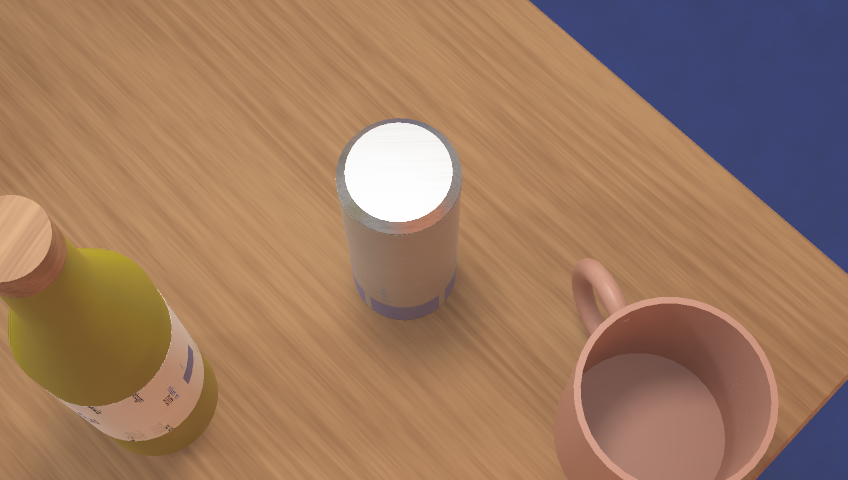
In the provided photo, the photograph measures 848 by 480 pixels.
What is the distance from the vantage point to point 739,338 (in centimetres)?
52.5

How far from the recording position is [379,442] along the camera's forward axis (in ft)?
1.948

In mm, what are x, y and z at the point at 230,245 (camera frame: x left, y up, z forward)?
(102, -3, 630)

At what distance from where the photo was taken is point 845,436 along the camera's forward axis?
4.406 ft

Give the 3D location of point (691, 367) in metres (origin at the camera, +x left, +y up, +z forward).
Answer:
(-0.133, -0.063, 0.596)

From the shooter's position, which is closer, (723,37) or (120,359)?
(120,359)

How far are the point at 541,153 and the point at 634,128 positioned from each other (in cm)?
5.3

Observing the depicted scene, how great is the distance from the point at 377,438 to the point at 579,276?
0.130 m

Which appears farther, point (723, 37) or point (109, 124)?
point (723, 37)

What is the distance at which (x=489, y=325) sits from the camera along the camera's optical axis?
0.614 metres

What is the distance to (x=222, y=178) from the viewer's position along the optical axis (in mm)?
643

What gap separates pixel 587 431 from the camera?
0.505m

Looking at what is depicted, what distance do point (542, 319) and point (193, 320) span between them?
0.179m

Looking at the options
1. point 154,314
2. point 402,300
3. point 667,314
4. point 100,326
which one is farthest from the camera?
point 402,300

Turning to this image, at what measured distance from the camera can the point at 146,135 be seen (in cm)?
65.2

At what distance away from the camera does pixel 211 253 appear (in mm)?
628
